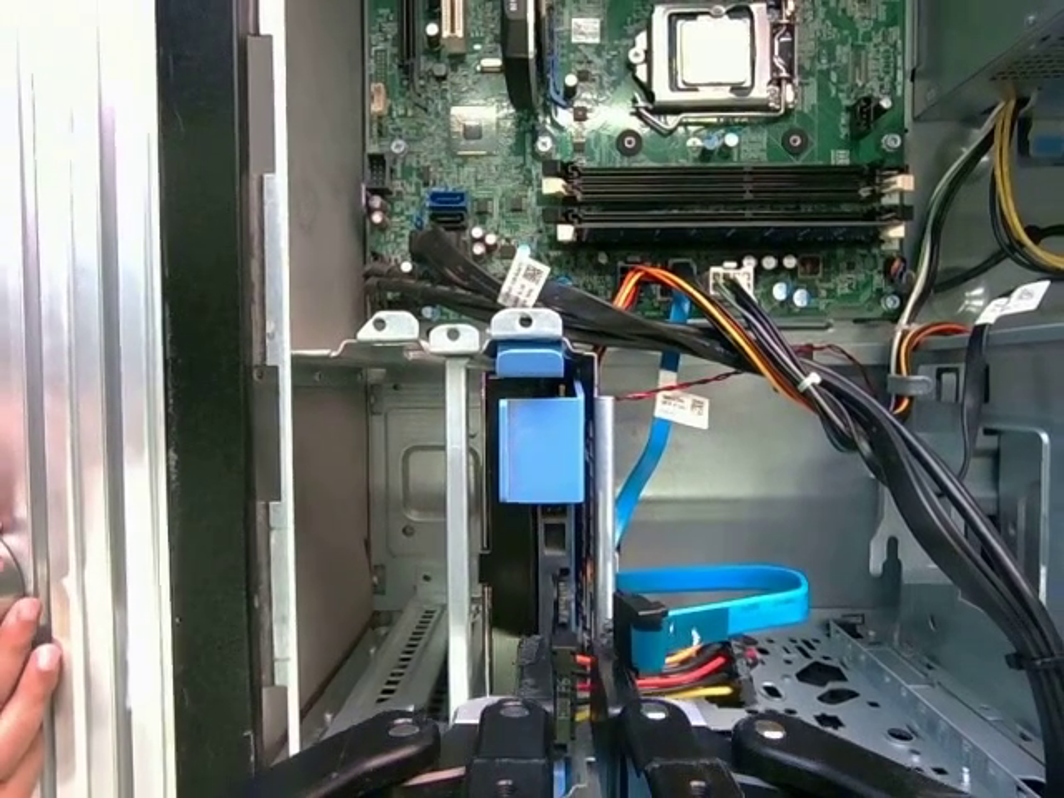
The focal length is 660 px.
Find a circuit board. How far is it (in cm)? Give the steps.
Location: (444, 123)
Opposite edges: (374, 159), (903, 159)
Span in pixels = 903 − 374 = 529 px
Physical span ≈ 23.7 cm
Distance from the camera = focal length × physical span ÷ span in pixels = 660 × 23.7 ÷ 529 = 29.6 cm
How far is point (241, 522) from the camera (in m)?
0.148
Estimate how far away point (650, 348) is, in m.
0.250
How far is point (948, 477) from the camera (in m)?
0.218
